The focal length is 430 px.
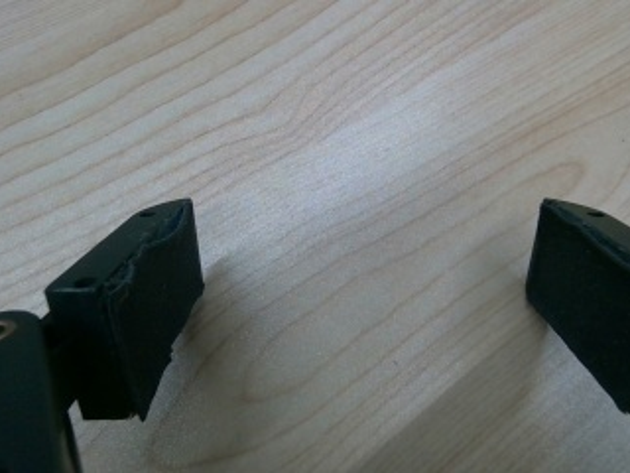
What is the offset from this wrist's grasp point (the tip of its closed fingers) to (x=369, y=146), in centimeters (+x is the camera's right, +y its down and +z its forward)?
(-0.1, -2.7, 0.6)

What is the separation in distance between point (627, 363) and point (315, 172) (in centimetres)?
7.9

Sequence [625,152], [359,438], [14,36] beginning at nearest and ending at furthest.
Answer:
1. [359,438]
2. [625,152]
3. [14,36]

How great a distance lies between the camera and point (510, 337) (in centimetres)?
9.5

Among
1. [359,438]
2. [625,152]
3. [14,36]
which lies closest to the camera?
[359,438]

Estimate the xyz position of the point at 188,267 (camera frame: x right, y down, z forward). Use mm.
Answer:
(-25, 6, 87)

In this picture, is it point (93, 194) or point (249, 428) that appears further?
point (93, 194)

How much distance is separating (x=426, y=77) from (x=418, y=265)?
6.0 cm

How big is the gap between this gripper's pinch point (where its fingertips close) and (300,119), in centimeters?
4.2

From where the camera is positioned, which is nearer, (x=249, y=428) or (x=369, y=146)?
(x=249, y=428)

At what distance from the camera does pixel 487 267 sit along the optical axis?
10.2cm

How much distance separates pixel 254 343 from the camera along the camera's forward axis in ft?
0.319

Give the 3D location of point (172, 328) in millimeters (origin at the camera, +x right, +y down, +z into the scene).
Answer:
(-26, 17, 81)

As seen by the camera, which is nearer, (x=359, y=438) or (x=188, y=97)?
(x=359, y=438)

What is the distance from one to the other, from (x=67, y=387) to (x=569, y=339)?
0.281 ft

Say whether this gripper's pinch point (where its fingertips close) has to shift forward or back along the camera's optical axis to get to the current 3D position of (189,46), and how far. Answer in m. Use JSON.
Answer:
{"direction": "forward", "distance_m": 0.023}

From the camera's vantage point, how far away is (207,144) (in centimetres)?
11.9

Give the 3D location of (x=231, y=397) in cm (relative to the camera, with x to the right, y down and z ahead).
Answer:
(-1.8, 3.5, 9.3)

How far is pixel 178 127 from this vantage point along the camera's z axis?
122 mm

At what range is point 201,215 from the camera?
0.364ft

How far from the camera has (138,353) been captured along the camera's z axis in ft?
0.228

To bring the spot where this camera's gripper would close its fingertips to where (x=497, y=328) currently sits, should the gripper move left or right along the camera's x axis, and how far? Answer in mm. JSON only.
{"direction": "right", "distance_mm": 26}

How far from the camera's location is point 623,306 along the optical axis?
66 mm

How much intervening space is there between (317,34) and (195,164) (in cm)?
5.8

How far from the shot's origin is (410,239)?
0.106 metres

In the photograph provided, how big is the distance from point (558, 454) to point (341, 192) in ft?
0.249

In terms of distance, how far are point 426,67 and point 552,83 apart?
0.038 meters
